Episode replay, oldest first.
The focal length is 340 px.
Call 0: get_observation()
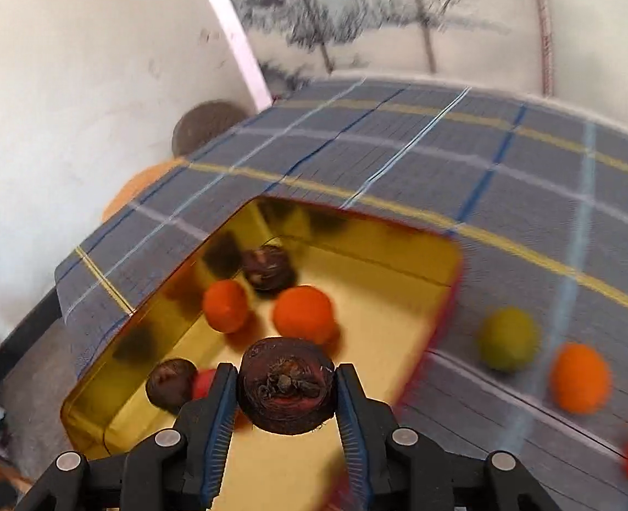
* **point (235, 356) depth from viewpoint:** 0.224 meters
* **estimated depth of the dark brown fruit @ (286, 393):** 0.102 meters
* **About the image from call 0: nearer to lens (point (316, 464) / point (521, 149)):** Point (316, 464)
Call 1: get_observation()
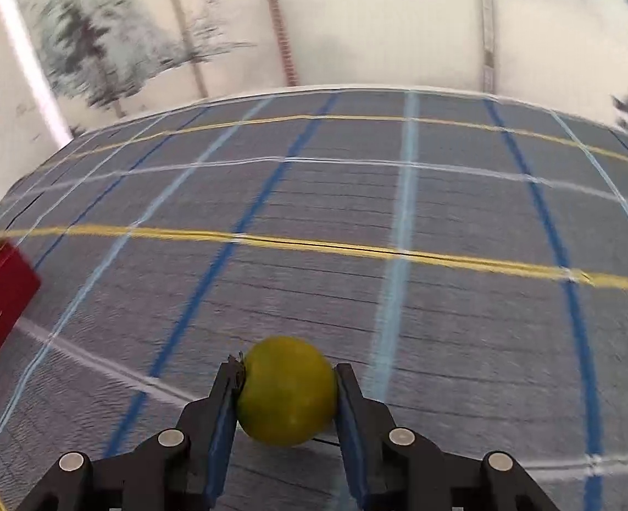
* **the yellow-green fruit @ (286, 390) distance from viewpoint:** 0.092 meters
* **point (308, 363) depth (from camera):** 0.100 meters
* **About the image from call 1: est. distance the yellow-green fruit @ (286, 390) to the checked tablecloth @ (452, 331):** 0.088 meters
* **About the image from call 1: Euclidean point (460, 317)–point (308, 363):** 0.087 meters
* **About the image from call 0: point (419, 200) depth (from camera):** 0.291 meters
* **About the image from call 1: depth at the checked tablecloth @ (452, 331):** 0.143 meters
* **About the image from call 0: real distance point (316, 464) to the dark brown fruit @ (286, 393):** 0.090 meters
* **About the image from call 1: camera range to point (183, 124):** 0.447 meters
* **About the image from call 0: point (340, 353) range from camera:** 0.205 meters
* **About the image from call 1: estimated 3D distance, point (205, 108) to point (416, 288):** 0.468 meters
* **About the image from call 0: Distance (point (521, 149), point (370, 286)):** 0.252 meters
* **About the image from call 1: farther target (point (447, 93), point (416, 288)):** Point (447, 93)
